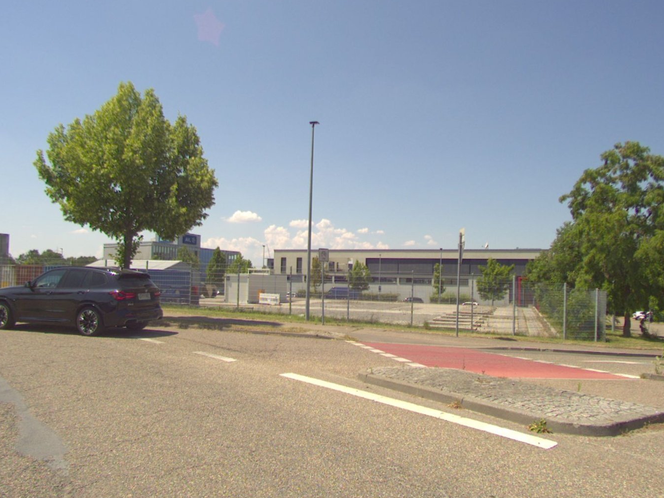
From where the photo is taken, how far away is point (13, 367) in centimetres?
774

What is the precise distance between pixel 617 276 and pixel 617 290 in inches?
39.1

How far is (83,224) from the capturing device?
17.3 meters

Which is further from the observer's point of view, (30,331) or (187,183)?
(187,183)

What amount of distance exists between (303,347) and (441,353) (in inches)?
125

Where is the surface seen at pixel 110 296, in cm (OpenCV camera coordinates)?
(-523, 109, 1142)

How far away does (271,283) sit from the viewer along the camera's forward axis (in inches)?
2087

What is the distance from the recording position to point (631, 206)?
24.5 meters

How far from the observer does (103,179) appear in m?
15.0

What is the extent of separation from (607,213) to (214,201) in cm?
2071

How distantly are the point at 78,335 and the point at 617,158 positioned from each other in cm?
2336

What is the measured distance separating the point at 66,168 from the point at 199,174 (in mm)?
4151

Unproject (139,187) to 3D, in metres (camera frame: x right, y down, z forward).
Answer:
(-6.05, -1.88, 15.42)

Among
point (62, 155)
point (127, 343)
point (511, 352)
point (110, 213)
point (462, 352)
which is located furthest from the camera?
point (110, 213)

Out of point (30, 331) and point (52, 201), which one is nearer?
point (30, 331)

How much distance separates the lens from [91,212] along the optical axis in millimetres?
15669

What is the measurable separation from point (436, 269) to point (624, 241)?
5332 cm

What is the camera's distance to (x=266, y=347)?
10.8m

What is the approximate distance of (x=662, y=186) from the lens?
80.4 feet

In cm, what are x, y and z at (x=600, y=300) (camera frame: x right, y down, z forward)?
(1044, 194, 1960)

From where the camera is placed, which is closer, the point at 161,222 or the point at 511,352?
the point at 511,352

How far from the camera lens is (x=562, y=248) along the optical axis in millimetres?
35461

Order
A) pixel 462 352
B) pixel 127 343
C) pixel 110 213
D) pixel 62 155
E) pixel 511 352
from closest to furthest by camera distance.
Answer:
pixel 127 343
pixel 462 352
pixel 511 352
pixel 62 155
pixel 110 213
